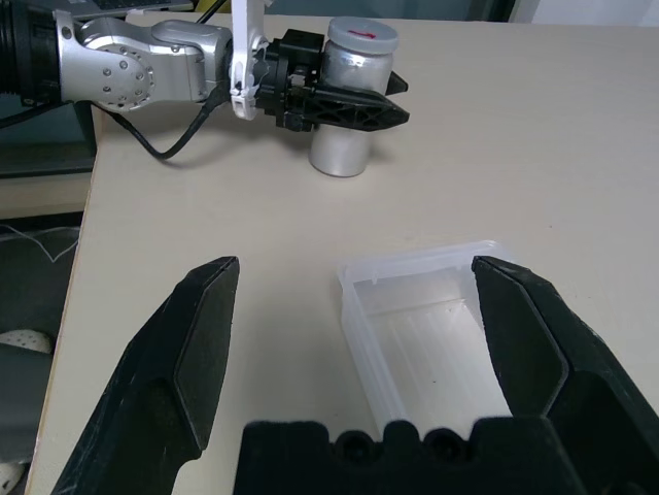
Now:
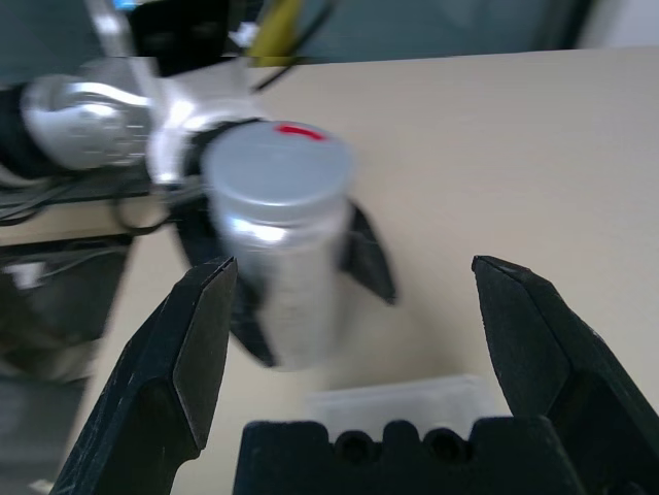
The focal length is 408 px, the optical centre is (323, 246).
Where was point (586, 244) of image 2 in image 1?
[551, 171]
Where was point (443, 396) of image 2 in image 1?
[468, 281]
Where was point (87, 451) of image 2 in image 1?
on the gripper
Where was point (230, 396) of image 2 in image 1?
[256, 297]
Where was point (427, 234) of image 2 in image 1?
[415, 161]
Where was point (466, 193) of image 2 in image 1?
[442, 130]
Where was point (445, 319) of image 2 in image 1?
[449, 226]
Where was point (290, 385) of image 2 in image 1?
[317, 284]
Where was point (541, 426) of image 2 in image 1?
on the gripper
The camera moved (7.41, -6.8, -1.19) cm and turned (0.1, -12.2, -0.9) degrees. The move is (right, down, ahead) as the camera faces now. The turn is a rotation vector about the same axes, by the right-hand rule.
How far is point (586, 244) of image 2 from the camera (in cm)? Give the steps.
Match in image 1: (551, 171)
Lens distortion: small
With the camera's turn undone = (551, 171) rotated by (-0.1, 12.2, 0.9) degrees = (684, 164)
Disparity in x = 684 − 586 = 98 px
Pixels from centre = 684 − 323 = 361 px
Depth = (focal length × move right − pixels from centre × move ahead) ÷ disparity = (408 × 7.41 − 361 × (-1.19)) ÷ 98 = (3023.28 − (-429.59)) ÷ 98 = 3452.87 ÷ 98 = 35.2 cm
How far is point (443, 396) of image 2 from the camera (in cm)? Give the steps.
Match in image 1: (468, 281)
Lens distortion: small
With the camera's turn undone = (468, 281) rotated by (-0.1, 12.2, 0.9) degrees = (575, 289)
Disparity in x = 575 − 443 = 132 px
Pixels from centre = 575 − 323 = 252 px
Depth = (focal length × move right − pixels from centre × move ahead) ÷ disparity = (408 × 7.41 − 252 × (-1.19)) ÷ 132 = (3023.28 − (-299.88)) ÷ 132 = 3323.16 ÷ 132 = 25.2 cm
